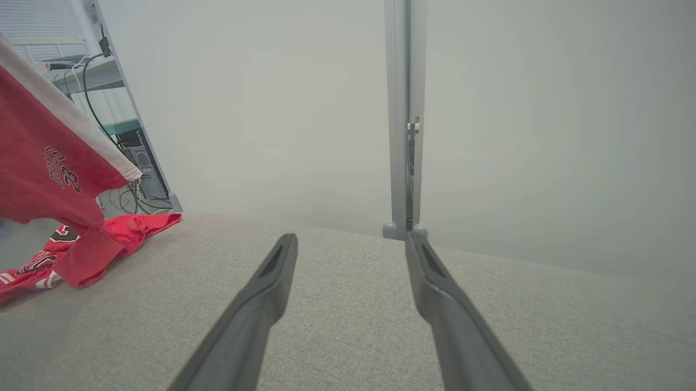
1. Could you estimate how far the spot at pixel (x=184, y=124) is from the camera?
872 mm
2. I want to know how far the spot at pixel (x=109, y=63) is from the camera.
875 mm
3. Does the camera see the spot at pixel (x=180, y=147) at a greater distance than the spot at pixel (x=520, y=159)?
yes
4. How much distance separates the camera from the spot at pixel (x=553, y=290)?
280 mm
5. Tell me the distance between the spot at pixel (x=520, y=159) and the spot at pixel (x=184, y=124).
951 mm
6. Depth comparison between the spot at pixel (x=189, y=325) and the spot at pixel (x=316, y=156): which is farther?
the spot at pixel (x=316, y=156)
7. How far would I have to move to get from the spot at pixel (x=189, y=325) to the spot at pixel (x=109, y=63) in a straight line?
1063 mm
